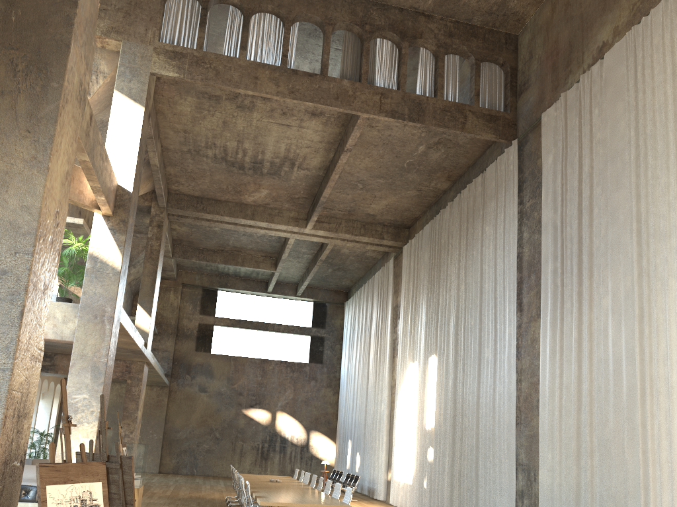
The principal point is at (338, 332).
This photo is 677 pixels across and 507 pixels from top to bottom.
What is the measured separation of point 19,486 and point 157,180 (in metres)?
13.8

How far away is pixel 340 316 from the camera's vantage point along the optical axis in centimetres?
2908

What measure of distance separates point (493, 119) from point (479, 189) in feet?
5.94

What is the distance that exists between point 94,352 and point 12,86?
6.94m

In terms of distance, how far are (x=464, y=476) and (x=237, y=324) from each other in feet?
55.1

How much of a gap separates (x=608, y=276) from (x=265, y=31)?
8830 millimetres

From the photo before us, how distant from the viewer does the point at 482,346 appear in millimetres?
13343

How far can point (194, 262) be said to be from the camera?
1023 inches

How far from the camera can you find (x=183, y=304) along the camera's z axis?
2749 centimetres

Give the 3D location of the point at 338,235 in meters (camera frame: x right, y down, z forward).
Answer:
(0.01, -3.30, 19.82)

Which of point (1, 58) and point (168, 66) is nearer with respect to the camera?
point (1, 58)

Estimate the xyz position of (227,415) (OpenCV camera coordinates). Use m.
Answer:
(-5.16, 3.90, 27.05)

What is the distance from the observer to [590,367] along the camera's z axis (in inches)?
369

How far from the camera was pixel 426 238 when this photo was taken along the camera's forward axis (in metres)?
17.9

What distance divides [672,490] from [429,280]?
10478 millimetres

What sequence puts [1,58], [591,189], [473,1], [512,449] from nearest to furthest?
[1,58], [591,189], [512,449], [473,1]

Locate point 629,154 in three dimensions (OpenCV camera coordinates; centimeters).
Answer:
(453, -278, 906)

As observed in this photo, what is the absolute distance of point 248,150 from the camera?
51.1 feet

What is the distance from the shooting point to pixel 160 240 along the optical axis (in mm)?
18294

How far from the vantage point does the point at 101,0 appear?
11566 millimetres

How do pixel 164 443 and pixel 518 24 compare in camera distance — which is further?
pixel 164 443

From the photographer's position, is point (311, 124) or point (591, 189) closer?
point (591, 189)

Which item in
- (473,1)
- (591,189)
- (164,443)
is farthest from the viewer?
(164,443)
